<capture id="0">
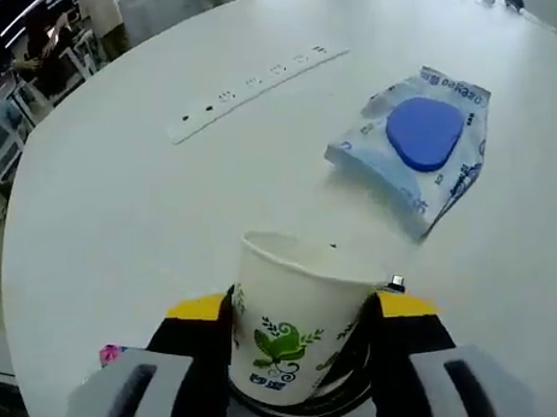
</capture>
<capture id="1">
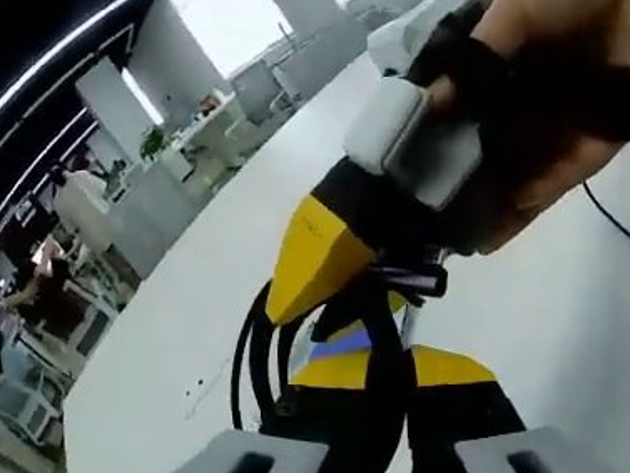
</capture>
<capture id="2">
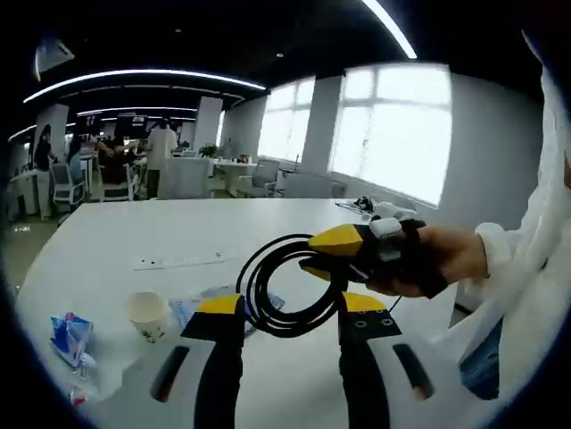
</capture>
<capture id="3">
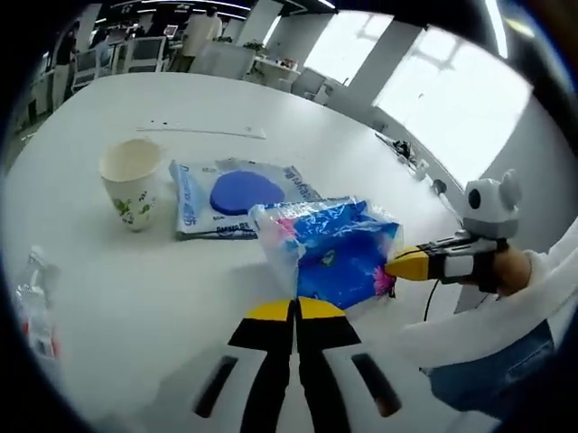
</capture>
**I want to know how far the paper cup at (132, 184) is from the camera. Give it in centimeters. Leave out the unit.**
11.5

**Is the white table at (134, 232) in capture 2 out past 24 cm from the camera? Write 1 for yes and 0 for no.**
1

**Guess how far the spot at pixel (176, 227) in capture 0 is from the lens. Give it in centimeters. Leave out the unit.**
21.9

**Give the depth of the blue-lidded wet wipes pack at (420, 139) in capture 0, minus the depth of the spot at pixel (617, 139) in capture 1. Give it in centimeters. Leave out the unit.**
10.3

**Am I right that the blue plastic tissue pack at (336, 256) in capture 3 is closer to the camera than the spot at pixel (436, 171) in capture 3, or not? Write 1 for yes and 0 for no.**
1

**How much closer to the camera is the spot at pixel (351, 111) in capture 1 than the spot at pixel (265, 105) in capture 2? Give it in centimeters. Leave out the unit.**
336.8

